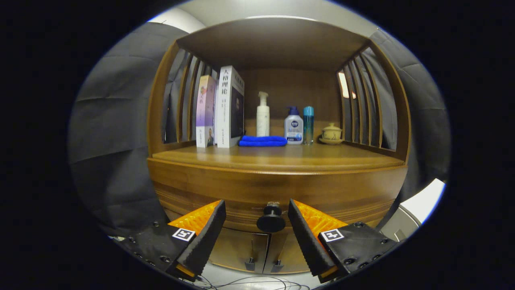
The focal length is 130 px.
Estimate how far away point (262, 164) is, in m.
0.19
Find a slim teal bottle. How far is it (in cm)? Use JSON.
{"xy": [308, 110], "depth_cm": 39.3}
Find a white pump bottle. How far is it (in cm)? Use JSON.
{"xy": [263, 109], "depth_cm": 40.2}
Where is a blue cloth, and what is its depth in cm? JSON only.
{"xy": [270, 141], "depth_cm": 36.1}
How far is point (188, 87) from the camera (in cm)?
31.9
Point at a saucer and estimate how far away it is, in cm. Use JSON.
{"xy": [328, 141], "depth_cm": 40.7}
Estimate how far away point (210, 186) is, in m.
0.19
